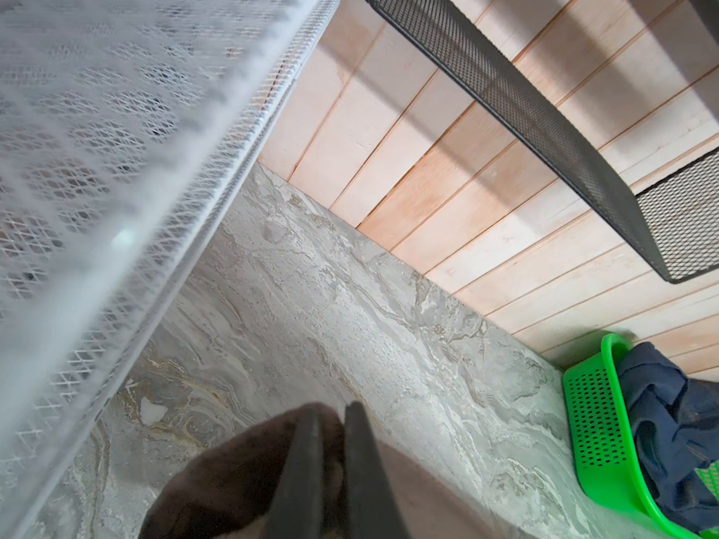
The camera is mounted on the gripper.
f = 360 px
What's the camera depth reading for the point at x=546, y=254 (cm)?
48.6 cm, roughly.
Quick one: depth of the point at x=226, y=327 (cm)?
It's 36.3 cm away.
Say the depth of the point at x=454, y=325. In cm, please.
It's roughly 58.2 cm from the lens.
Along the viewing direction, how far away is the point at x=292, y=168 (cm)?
Roughly 44.8 cm.
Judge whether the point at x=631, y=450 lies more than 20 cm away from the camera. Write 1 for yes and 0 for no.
1
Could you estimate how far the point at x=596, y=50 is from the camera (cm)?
Somewhere near 36.6 cm.
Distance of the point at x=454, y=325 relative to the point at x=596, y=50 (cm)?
Approximately 36.2 cm.
